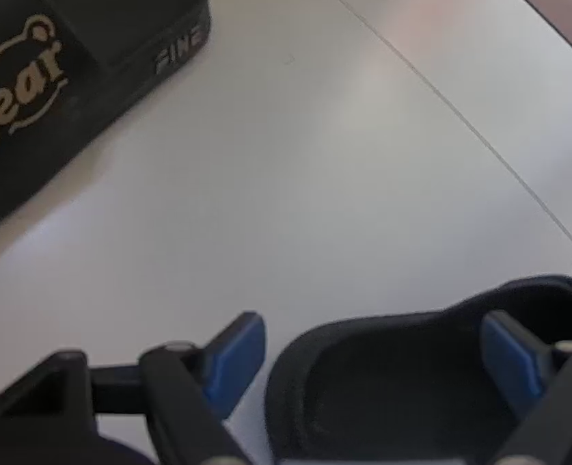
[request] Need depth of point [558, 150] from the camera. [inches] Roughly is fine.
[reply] Roughly 17 inches from the viewpoint.
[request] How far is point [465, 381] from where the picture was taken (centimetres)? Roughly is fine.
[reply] Roughly 26 centimetres from the viewpoint.
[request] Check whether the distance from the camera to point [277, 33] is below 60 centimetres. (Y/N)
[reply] Y
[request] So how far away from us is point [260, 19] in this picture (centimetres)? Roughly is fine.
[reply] Depth: 37 centimetres.
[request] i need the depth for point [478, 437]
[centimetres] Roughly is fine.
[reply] 24 centimetres from the camera.
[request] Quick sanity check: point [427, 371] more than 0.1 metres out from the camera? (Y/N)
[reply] Y
